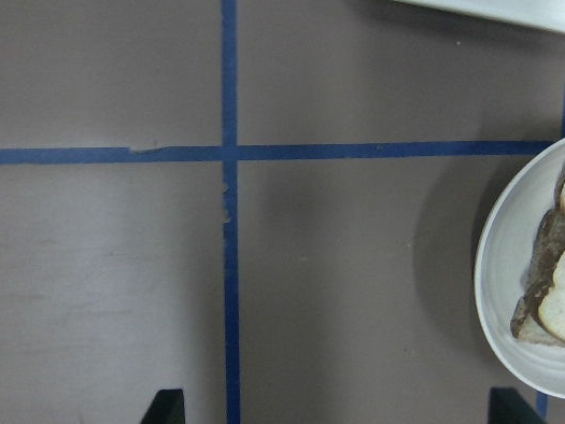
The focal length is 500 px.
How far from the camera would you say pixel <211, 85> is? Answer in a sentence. Pixel <211, 85> sits 32.4cm from the camera.
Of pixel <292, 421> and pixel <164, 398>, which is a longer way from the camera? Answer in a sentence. Between pixel <292, 421> and pixel <164, 398>, the more distant from the lens is pixel <292, 421>.
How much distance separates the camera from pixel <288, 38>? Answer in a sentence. The estimated depth of pixel <288, 38> from the camera is 32.5cm.
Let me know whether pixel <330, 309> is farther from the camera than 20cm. yes
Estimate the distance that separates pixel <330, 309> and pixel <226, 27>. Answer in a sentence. Pixel <330, 309> and pixel <226, 27> sit about 20.2cm from each other.
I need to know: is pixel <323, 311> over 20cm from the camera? yes
